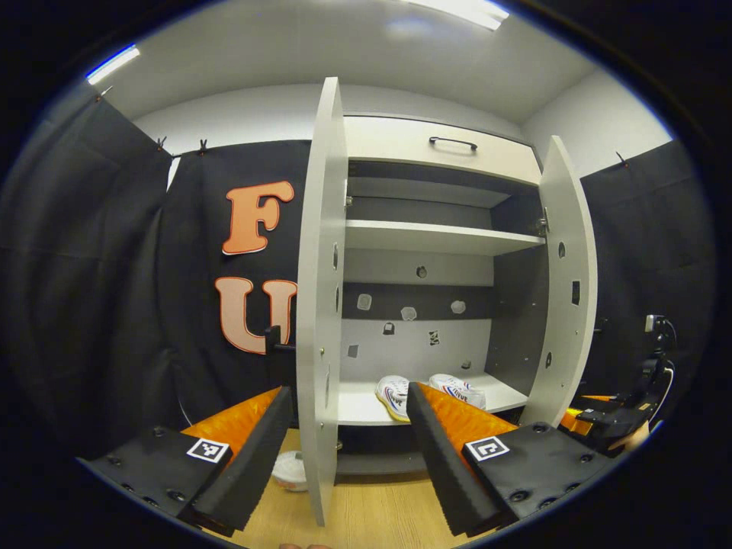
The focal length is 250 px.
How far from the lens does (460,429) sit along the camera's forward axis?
0.08 meters

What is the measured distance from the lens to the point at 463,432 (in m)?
0.08

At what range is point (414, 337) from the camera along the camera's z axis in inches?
28.89

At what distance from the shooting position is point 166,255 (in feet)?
2.43

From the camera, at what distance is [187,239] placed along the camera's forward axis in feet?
2.54

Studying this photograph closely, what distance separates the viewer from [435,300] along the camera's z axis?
2.453 ft

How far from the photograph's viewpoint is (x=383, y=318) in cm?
72.0

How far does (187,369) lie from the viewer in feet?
2.40

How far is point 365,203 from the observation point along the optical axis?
0.73 m
